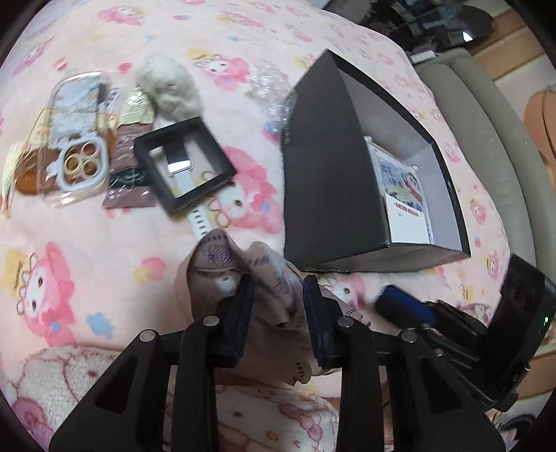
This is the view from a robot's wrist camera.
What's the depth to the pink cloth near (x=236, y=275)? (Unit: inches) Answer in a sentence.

It's 4.7 inches away.

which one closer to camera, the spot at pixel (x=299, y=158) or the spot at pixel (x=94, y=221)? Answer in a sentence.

The spot at pixel (x=94, y=221) is the nearer one.

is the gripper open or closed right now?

It's open.

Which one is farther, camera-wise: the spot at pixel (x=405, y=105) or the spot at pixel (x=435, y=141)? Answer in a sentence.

It would be the spot at pixel (x=405, y=105).

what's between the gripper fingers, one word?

Cloth

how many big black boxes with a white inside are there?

There is one.

